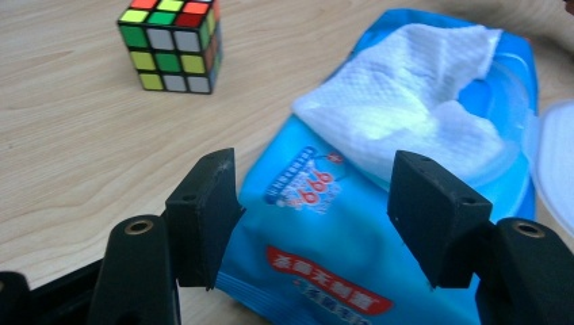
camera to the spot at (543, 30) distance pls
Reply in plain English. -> It's 34.3 cm away.
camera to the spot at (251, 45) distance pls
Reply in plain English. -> It's 28.4 cm away.
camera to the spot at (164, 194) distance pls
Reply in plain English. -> It's 18.4 cm away.
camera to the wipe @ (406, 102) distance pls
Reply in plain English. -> It's 15.1 cm away.
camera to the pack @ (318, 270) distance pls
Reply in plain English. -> It's 11.4 cm away.
